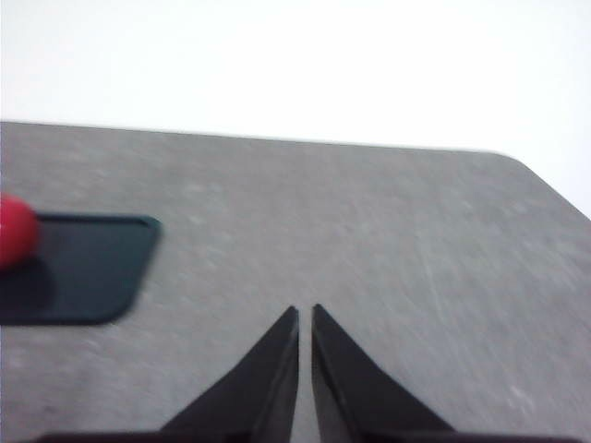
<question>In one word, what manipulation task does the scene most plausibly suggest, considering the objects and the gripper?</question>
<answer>Picking</answer>
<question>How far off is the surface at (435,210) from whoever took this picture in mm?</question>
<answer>589 mm</answer>
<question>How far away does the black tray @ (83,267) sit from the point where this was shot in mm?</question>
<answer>405 mm</answer>
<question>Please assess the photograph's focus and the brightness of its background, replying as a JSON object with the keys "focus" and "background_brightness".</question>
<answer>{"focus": "soft", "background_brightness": "bright"}</answer>
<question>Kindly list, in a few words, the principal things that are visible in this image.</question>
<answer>Grey tabletop, dark tray, red rounded object, black gripper fingers.</answer>
